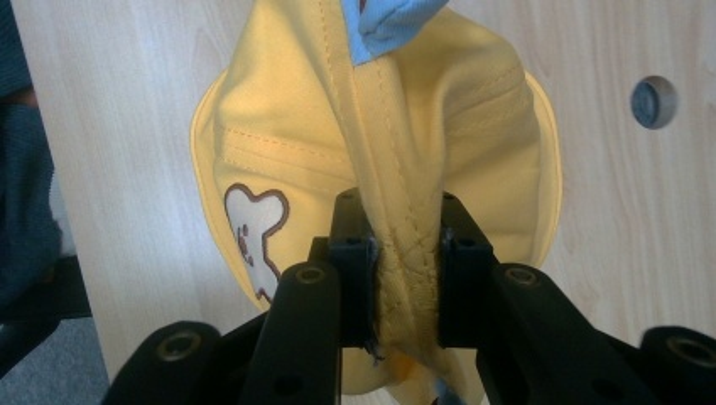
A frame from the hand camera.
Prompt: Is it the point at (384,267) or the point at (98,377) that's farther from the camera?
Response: the point at (98,377)

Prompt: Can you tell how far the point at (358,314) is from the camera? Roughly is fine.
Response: about 8 cm

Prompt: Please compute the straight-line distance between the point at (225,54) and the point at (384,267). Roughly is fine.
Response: about 27 cm

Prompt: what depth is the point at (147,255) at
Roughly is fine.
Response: about 29 cm

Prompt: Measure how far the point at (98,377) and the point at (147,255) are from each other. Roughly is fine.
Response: about 82 cm

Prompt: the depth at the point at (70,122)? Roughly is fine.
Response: about 28 cm

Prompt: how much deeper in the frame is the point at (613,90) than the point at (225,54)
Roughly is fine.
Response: about 5 cm

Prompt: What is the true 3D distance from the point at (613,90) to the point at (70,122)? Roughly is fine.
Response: about 47 cm

